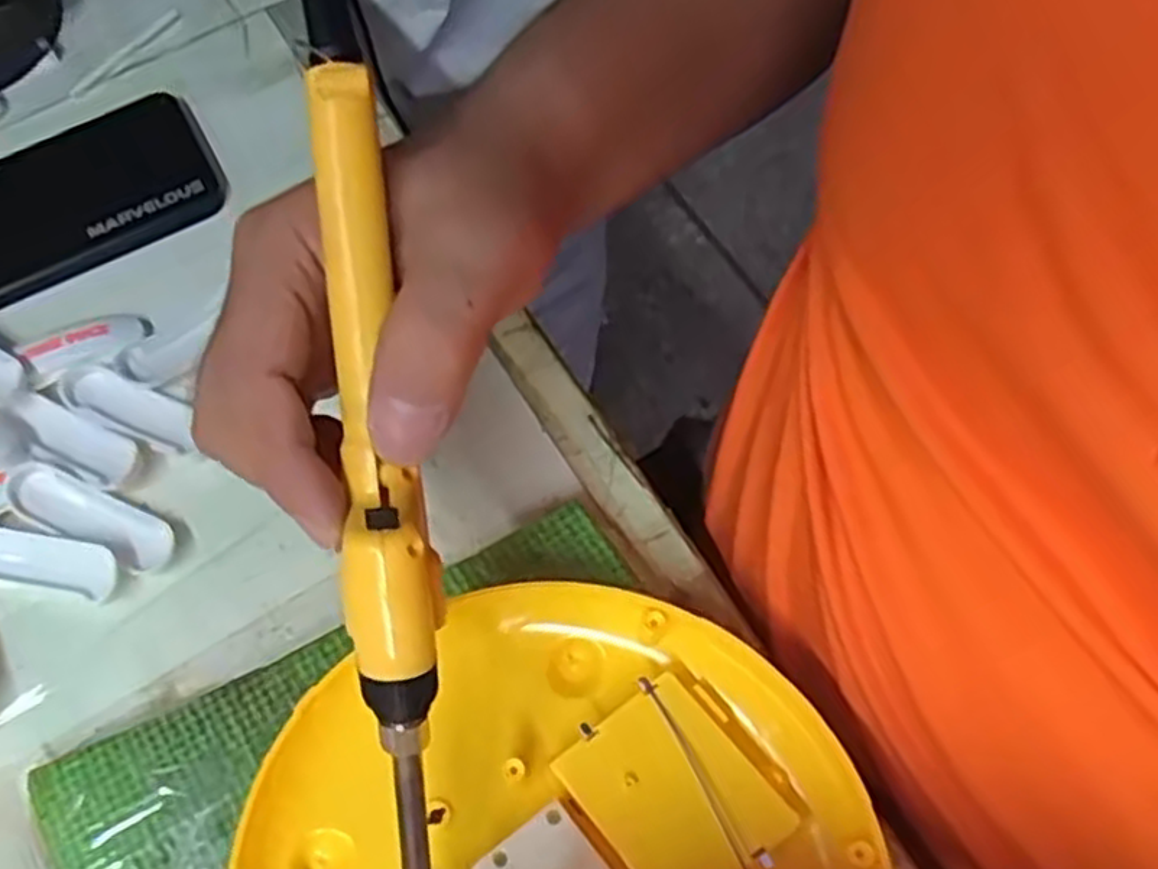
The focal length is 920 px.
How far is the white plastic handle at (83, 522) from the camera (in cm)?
35.2
